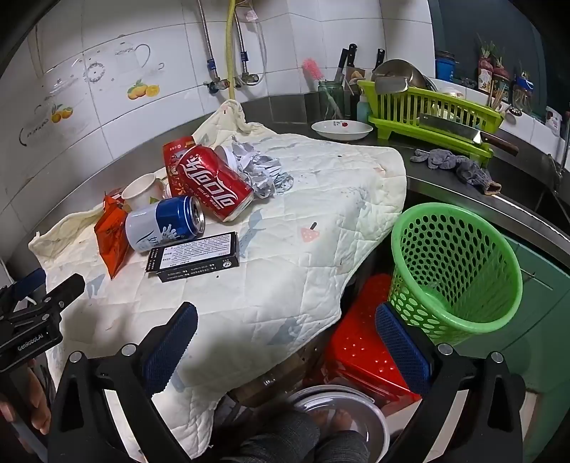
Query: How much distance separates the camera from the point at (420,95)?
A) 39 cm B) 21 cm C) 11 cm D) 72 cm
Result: A
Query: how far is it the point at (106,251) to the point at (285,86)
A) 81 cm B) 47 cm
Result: A
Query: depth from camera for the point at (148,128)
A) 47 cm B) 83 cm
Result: A
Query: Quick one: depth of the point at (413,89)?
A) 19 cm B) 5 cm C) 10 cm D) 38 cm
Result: D
